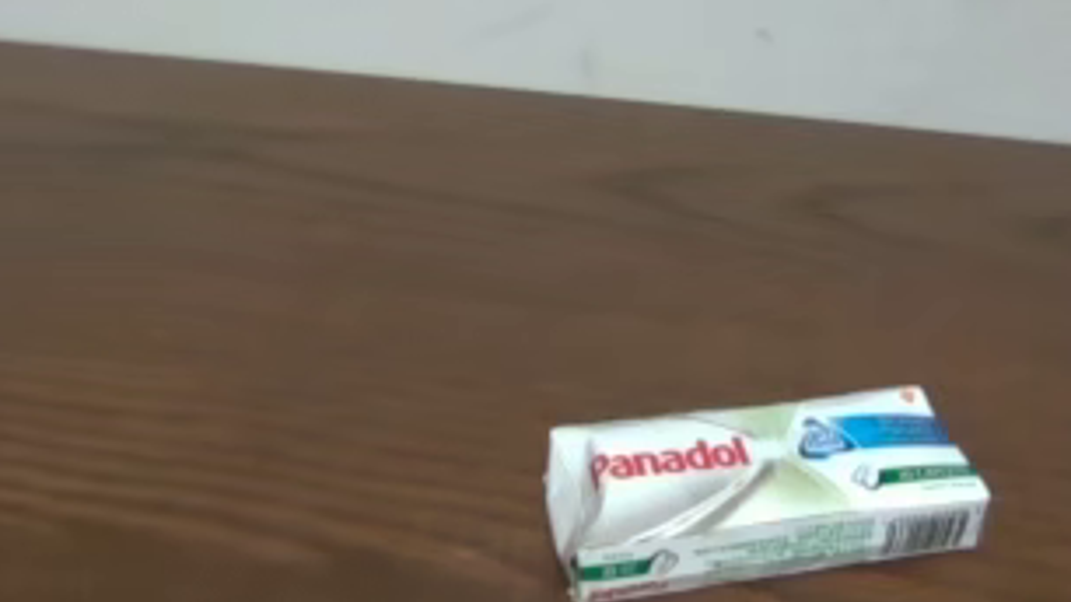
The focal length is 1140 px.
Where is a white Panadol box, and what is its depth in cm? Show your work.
Location: (701, 498)
Edge pixels: (549, 519), (965, 458)
Span in pixels = √((965 - 549)² + (519 - 458)²) = 420 px
Actual span ≈ 12.2 cm
Depth = focal length × actual span / span in pixels = 1140 × 12.2 / 420 = 33.1 cm
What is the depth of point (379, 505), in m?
0.345
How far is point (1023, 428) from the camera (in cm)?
39.8
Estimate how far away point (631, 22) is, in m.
0.589
